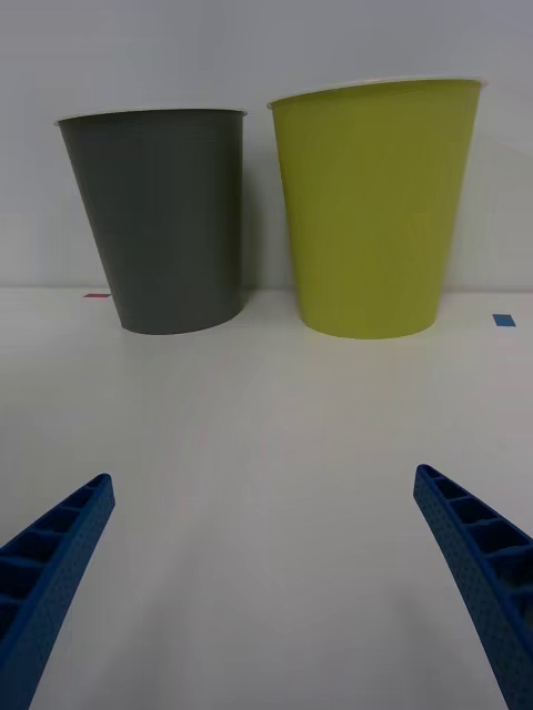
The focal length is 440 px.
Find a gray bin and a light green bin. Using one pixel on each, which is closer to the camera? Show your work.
Gray bin: at (162, 222), depth ≈ 44.5 cm
Light green bin: at (372, 211), depth ≈ 39.3 cm
Compare the depths: 39.3 < 44.5
Closer: light green bin
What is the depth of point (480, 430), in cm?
29.9
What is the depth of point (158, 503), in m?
0.256
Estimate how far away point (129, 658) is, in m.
0.176
